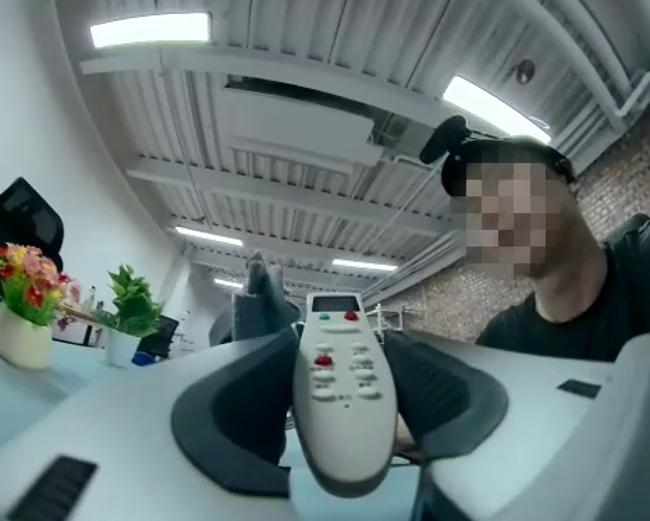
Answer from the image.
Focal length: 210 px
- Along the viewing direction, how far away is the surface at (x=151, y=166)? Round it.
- 2.8 m
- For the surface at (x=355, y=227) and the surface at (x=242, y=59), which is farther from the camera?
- The surface at (x=355, y=227)
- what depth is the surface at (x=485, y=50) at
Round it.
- 1.1 m
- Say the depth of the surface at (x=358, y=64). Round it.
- 1.5 m
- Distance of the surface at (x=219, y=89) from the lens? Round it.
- 1.6 m
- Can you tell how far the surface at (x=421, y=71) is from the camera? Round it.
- 1.5 m
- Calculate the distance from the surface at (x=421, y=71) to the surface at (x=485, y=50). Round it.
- 0.7 m
